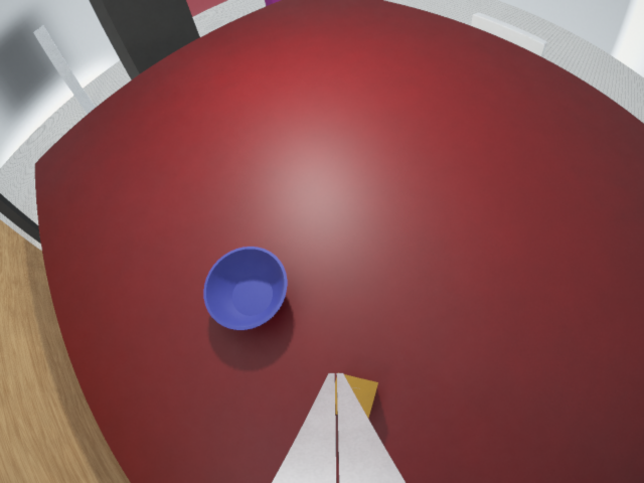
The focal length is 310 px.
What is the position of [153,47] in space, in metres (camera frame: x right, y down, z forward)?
(-0.852, -0.979, 1.188)

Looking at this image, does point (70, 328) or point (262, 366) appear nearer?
point (262, 366)

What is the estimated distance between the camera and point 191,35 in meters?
1.29

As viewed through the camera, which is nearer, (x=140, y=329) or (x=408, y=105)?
(x=140, y=329)

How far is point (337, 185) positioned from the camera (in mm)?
410

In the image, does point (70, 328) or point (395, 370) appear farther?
point (70, 328)

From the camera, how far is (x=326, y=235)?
37.4 cm

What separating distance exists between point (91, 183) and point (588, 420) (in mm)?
885

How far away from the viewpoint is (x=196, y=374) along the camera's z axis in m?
0.31

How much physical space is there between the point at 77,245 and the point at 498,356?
645 millimetres

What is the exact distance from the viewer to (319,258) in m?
0.36

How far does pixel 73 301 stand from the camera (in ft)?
1.22

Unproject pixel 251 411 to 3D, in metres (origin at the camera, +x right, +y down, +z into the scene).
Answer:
(-0.074, 0.176, 0.283)

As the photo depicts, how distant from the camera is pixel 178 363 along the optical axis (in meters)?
0.31

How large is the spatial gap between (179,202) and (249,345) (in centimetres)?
24.8

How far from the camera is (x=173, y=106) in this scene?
582mm

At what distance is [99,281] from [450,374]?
0.49m
